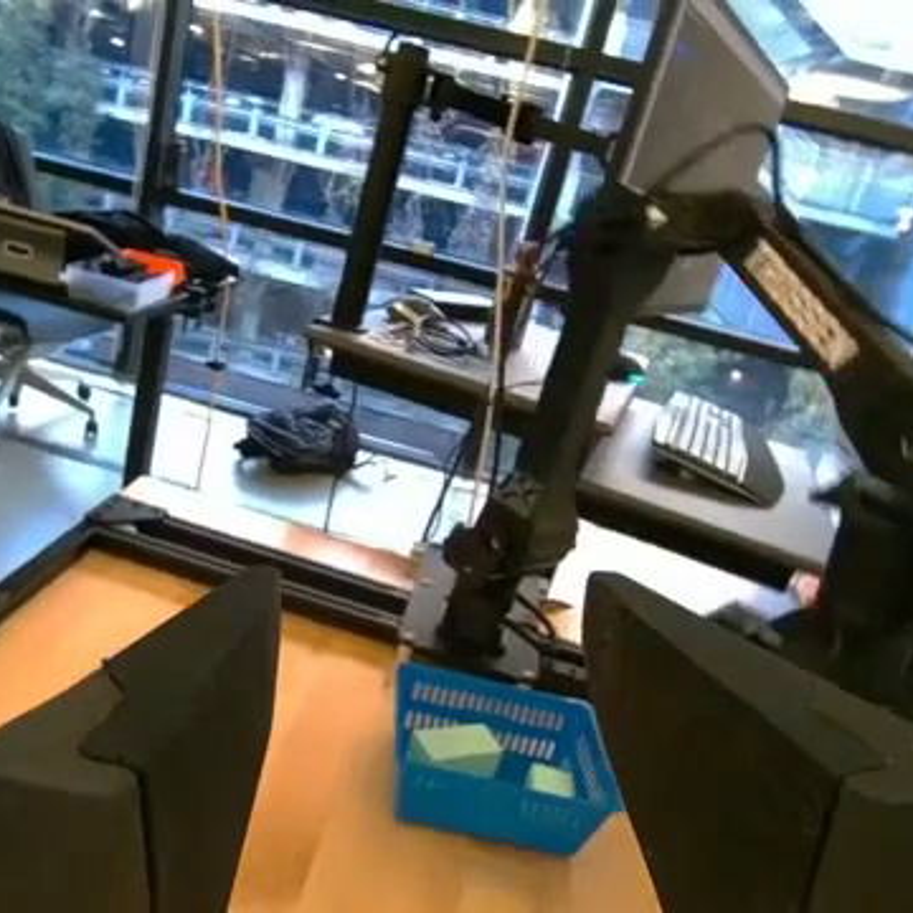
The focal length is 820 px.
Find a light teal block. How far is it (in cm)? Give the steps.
Position in the image: (462, 749)
Opposite edges: (411, 734), (500, 755)
Apparent span = sqrt((500 - 411)**2 + (755 - 734)**2) = 91 px
True span ~ 6.5 cm
Depth = focal length * true span / apparent span = 820 * 6.5 / 91 = 58.6 cm
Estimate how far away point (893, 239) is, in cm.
310.0
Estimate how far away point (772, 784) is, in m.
0.065
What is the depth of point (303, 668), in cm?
67.7
